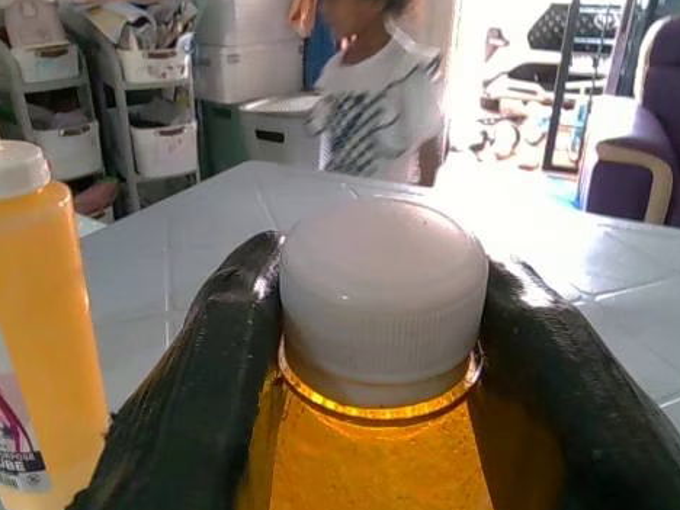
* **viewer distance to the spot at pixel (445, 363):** 7.6 centimeters.
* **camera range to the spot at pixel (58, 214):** 21.1 centimeters.
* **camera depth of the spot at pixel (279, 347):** 7.8 centimeters.
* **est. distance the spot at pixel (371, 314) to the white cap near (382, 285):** 0.4 centimeters.
